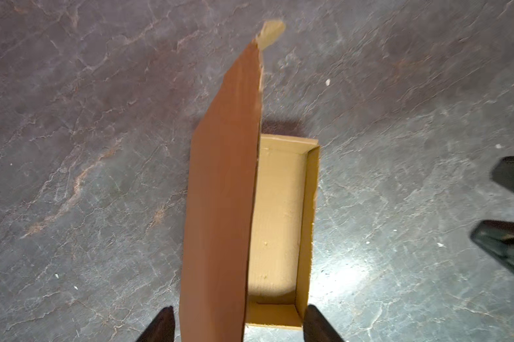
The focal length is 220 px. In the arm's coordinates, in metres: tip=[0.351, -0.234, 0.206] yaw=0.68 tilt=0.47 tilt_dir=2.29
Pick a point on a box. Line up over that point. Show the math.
Box: at (272, 276)
Where the gripper would land: (236, 320)
Error right in the image ≈ 0.043 m
Error up in the image ≈ -0.050 m (measured in the arm's xy plane; from this camera angle, the point appears above the landing spot)
Image right, in the arm's axes = (cos(yaw), sin(yaw)) = (cos(0.68), sin(0.68)) = (0.778, 0.629)
Image up, in the arm's axes = (-sin(yaw), cos(yaw)) = (-0.629, 0.778)
Move = error right × image right + error up × image up = 0.043 × (0.778, 0.629) + (-0.050) × (-0.629, 0.778) = (0.065, -0.012) m
New position = tip + move = (0.351, -0.234) + (0.065, -0.012) = (0.416, -0.246) m
Distance to move = √(0.065² + (-0.012)²) = 0.066 m
Lined up before the move (within 0.02 m)? 0.066 ≥ 0.02, so no
